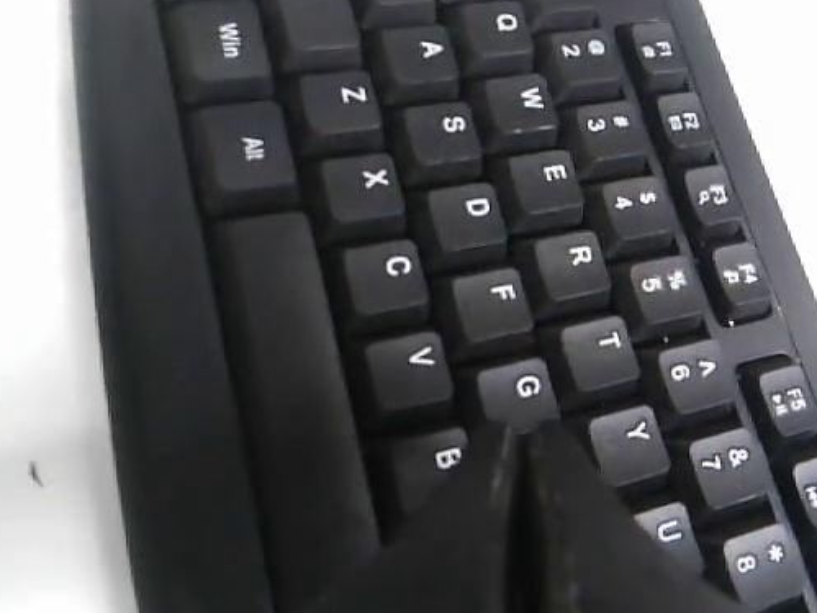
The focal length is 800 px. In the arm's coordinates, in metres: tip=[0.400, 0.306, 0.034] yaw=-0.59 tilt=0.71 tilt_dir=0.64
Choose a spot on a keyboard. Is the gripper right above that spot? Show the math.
Keyboard: at (423, 189)
Spot straight below the gripper: (473, 527)
Gap right in the picture ~ -0.011 m
Gap up in the picture ~ 0.066 m
Picture right, in the arm's axes = (cos(yaw), sin(yaw)) = (cos(-0.59), sin(-0.59)) = (0.831, -0.556)
Picture up, in the arm's axes = (-sin(yaw), cos(yaw)) = (0.556, 0.831)
Move = gap right * picture right + gap up * picture up = -0.011 * (0.831, -0.556) + 0.066 * (0.556, 0.831) = (0.028, 0.061) m
Target = tip + move = (0.400, 0.306) + (0.028, 0.061) = (0.428, 0.367) m
Distance to move = sqrt(0.028**2 + 0.061**2) = 0.067 m
Lined up (within 0.02 m)? 0.067 >= 0.02, so no
